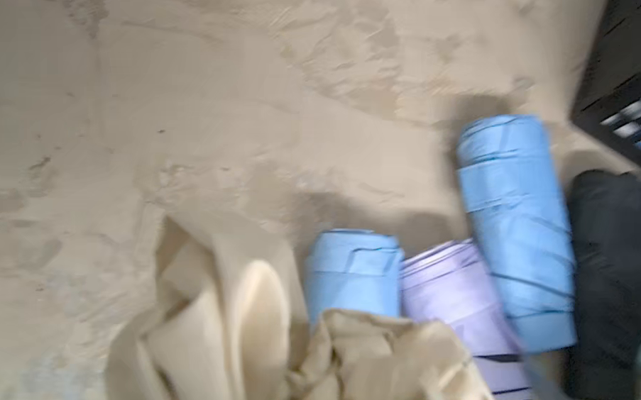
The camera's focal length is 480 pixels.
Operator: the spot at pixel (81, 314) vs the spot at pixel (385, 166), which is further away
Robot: spot at pixel (385, 166)
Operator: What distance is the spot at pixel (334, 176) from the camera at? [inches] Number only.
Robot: 13.6
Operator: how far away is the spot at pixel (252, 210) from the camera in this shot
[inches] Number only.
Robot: 12.9
